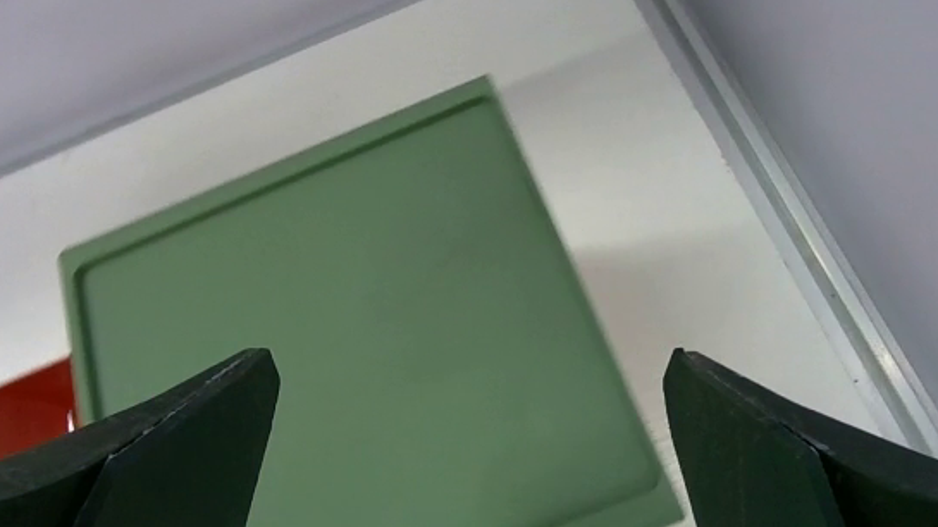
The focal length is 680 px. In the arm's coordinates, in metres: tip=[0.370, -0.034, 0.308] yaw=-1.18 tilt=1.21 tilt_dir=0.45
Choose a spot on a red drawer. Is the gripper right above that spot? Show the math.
Red drawer: at (21, 415)
Going straight down, the gripper lands at: (510, 418)
Gap right in the picture ≈ -0.294 m
Gap up in the picture ≈ 0.019 m
Picture right, in the arm's axes = (cos(yaw), sin(yaw)) = (cos(-1.18), sin(-1.18)) = (0.381, -0.925)
Picture up, in the arm's axes = (-sin(yaw), cos(yaw)) = (0.925, 0.381)
Move = gap right * picture right + gap up * picture up = -0.294 * (0.381, -0.925) + 0.019 * (0.925, 0.381) = (-0.094, 0.279) m
New position = tip + move = (0.370, -0.034) + (-0.094, 0.279) = (0.276, 0.245) m
Distance to move = sqrt((-0.094)^2 + 0.279^2) = 0.294 m
Lined up (within 0.02 m)? 0.294 >= 0.02, so no
